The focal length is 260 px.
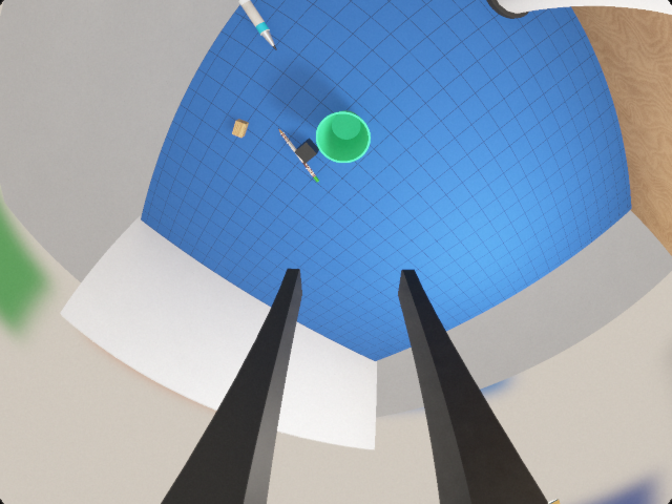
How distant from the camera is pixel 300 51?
0.35 meters

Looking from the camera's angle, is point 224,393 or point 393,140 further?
point 224,393

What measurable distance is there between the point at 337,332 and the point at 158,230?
2.229 ft

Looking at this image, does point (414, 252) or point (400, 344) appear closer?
point (414, 252)

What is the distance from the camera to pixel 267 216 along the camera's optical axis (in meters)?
0.59

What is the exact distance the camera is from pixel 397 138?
0.44 m

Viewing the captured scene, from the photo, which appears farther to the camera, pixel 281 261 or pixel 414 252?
pixel 281 261

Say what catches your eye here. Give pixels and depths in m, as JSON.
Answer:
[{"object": "cup", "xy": [342, 137], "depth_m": 0.447}, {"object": "pencil", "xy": [293, 148], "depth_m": 0.467}, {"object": "block", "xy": [239, 128], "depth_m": 0.434}, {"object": "marker", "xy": [257, 21], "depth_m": 0.297}]

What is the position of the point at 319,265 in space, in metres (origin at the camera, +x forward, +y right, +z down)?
(0.672, -0.042, 0.034)

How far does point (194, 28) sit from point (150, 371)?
5.219 ft

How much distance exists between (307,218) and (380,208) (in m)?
0.17

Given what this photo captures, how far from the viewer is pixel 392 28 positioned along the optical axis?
1.012ft

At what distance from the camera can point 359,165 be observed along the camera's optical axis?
48.5cm

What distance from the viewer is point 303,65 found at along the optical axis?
36.6 centimetres

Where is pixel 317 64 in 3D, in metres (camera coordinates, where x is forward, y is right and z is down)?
(0.363, -0.031, -0.321)

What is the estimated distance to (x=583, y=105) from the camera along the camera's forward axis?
0.30 metres

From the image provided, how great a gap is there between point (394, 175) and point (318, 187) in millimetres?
156

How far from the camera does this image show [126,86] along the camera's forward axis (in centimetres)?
106.5
